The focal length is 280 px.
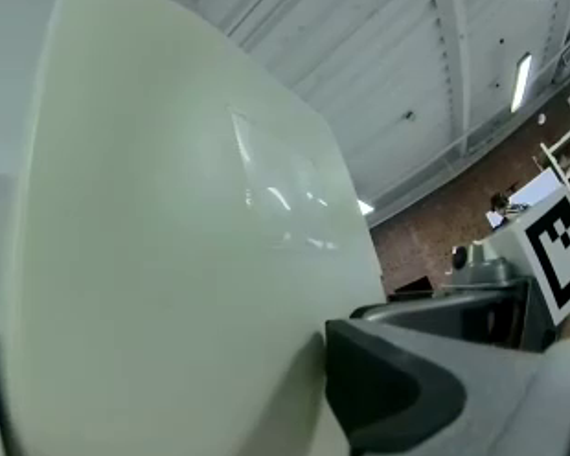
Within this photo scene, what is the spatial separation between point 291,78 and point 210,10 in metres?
0.849

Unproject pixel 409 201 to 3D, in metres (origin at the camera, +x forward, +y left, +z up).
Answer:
(5.559, -2.393, 0.469)

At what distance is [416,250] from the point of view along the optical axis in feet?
17.821

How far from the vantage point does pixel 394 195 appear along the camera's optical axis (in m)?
5.393

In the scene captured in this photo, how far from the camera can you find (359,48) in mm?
1948

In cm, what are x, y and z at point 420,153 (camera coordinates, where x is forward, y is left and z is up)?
(431.7, -210.4, 106.7)

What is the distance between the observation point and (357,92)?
2414mm

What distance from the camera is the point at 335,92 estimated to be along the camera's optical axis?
90.21 inches

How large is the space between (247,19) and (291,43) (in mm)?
389

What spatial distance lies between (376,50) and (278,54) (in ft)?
2.869

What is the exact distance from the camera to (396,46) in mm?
2098

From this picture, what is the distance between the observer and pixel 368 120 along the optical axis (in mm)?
2892

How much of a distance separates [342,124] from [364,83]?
1.593 ft

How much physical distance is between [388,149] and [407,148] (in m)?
0.392

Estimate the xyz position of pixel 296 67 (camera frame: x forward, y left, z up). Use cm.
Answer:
(185.2, -14.7, 112.2)

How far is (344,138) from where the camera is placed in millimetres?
3011

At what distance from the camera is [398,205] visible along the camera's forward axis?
5.545 meters
